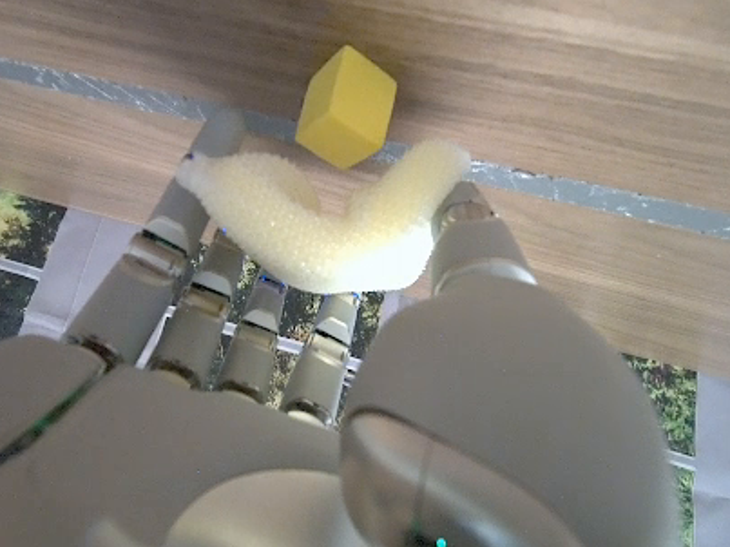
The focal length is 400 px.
Looking through the camera, the point at (332, 156) is about 0.16 metres away.
As far as I can tell, the point at (424, 96) is 0.16 metres from the camera.
The point at (71, 22) sits 0.15 metres from the camera.
In the real scene, the point at (71, 22) and the small yellow cube at (346, 105) are separated by 0.12 metres, point to point.
The estimated depth of the small yellow cube at (346, 105) from the camera is 0.14 metres.
